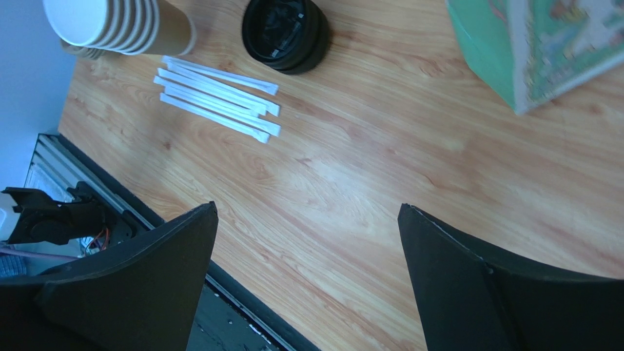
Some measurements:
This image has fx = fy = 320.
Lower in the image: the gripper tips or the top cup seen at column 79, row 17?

The gripper tips

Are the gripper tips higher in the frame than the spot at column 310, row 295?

Yes

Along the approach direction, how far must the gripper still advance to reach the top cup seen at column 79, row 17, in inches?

10.3 in

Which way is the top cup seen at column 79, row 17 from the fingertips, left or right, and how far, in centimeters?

Left by 24.7 cm

